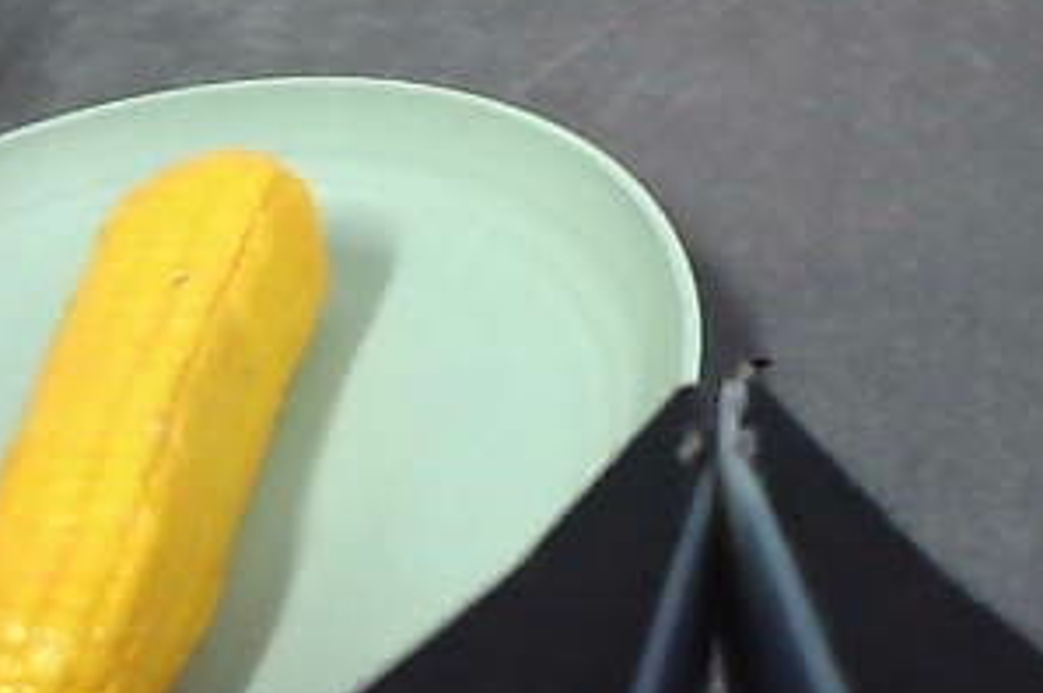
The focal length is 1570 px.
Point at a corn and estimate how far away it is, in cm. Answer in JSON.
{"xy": [89, 579], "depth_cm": 23.3}
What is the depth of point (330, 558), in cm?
27.7
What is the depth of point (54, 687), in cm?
22.3
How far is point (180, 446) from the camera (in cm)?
25.6
